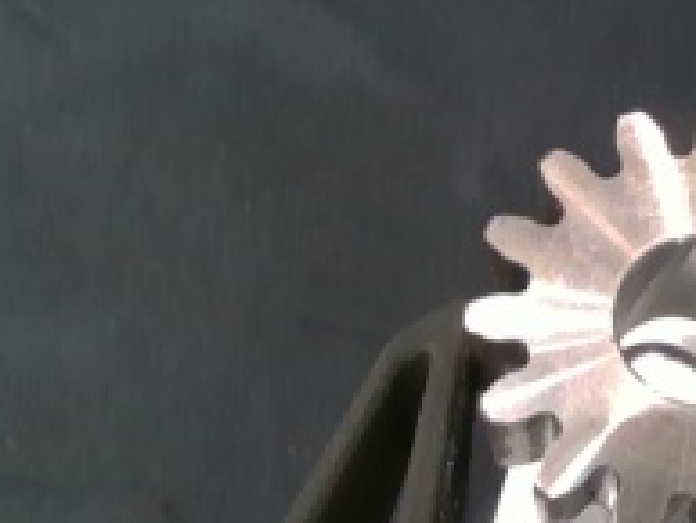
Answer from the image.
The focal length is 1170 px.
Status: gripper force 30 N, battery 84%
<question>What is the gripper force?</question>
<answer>30 N</answer>
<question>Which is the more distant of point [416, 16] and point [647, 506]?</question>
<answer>point [416, 16]</answer>
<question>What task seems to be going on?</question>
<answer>A toothed metal part seems to be being handled or approached with a gripper, though the exact task isn't clear.</answer>
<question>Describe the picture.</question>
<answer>A shiny metal gear with a round center hole is partly in view at the right, beside a dark gripper finger, against a plain dark background.</answer>
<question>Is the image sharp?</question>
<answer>No, it looks soft and a bit grainy, with bright glare on the shiny parts.</answer>
